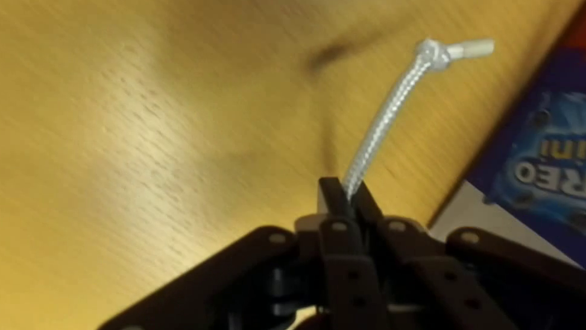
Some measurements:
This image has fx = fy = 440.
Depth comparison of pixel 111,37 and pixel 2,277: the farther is pixel 2,277.
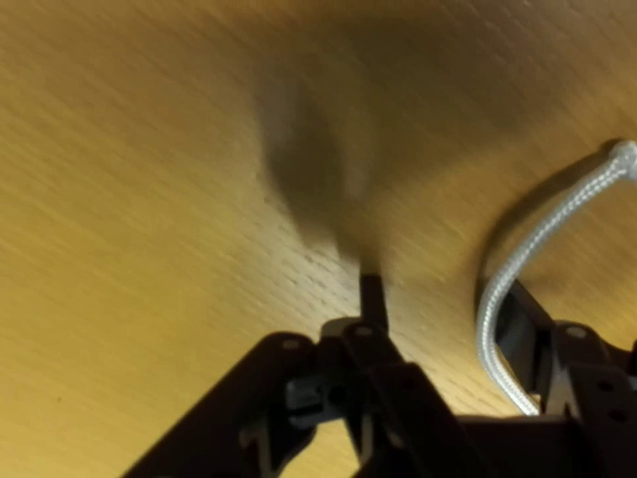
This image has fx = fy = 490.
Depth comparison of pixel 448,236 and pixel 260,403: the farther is pixel 448,236.
